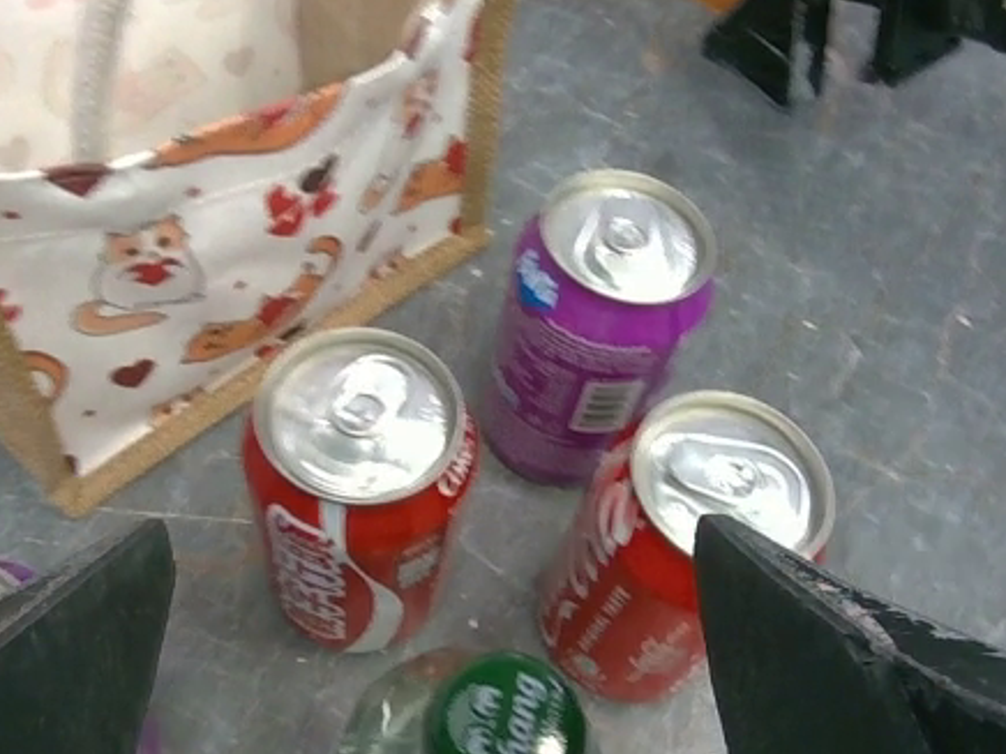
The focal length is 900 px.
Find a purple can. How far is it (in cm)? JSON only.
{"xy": [617, 259], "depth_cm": 27.5}
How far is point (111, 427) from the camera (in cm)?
33.4
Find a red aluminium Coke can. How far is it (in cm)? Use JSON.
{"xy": [361, 457], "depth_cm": 23.1}
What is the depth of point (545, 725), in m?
0.145
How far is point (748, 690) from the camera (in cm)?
12.2
